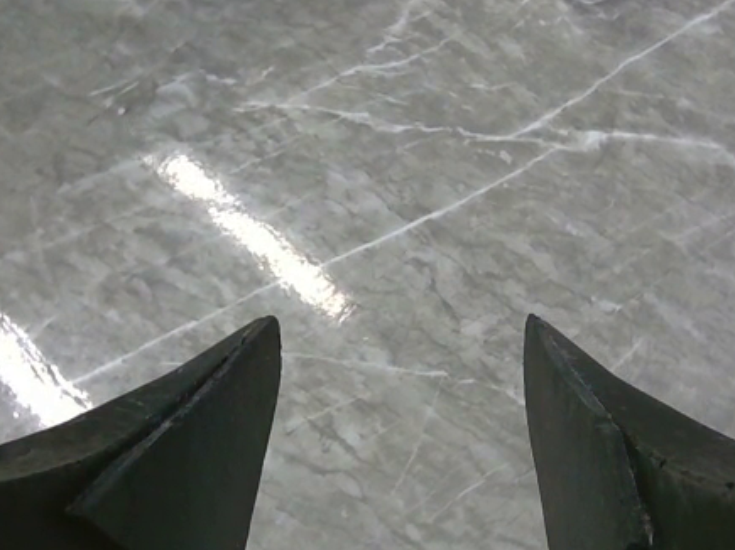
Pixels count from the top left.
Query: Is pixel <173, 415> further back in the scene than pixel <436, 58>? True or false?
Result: false
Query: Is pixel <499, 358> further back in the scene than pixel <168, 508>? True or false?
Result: true
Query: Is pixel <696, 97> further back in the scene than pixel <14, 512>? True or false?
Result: true
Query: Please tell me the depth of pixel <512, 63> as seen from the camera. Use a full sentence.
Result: The camera sees pixel <512, 63> at a depth of 40.7 centimeters.
